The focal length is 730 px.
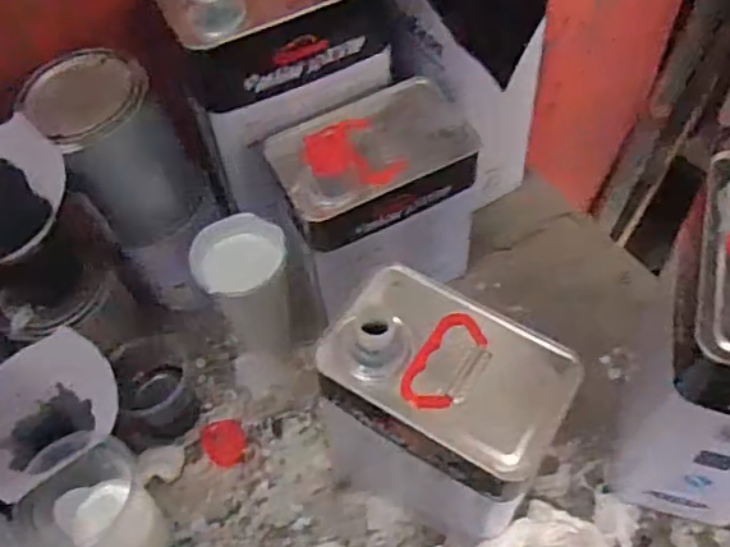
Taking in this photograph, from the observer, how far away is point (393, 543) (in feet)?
2.031

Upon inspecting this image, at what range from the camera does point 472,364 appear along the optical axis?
504mm

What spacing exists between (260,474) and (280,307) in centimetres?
15.6

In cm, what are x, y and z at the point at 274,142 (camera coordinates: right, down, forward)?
(-7.8, -11.2, 62.7)

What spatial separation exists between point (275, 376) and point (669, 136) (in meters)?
0.657

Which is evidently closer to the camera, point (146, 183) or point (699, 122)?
point (146, 183)

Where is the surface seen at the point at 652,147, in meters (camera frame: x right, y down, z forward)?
(0.406, -0.178, 1.032)

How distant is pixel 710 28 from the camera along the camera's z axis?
909 millimetres

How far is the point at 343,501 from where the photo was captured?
63.9 centimetres

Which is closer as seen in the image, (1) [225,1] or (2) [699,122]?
(1) [225,1]

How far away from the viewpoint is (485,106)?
2.252 ft

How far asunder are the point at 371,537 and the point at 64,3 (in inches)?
19.48

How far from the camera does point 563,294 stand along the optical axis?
727 mm

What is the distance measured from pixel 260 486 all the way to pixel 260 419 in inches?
2.50

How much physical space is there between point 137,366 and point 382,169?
0.942 feet

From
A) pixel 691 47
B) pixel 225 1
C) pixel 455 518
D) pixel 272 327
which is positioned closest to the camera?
pixel 225 1

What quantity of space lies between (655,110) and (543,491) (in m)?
0.612

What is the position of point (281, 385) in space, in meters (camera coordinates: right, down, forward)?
(-0.080, 0.107, 0.701)

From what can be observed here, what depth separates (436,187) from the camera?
63.1 centimetres

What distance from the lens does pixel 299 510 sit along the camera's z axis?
0.639 metres

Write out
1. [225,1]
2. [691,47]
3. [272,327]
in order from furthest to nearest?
[691,47]
[272,327]
[225,1]

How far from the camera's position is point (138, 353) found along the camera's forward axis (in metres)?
0.670
